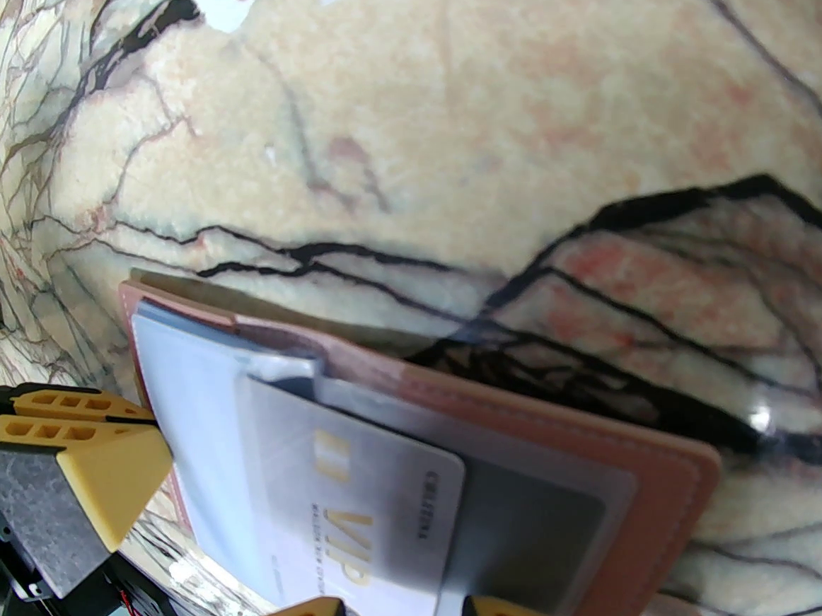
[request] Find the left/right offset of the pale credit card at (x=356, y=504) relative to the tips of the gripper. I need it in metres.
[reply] Approximately 0.014 metres left.
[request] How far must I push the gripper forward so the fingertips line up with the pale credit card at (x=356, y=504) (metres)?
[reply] Around 0.014 metres forward.
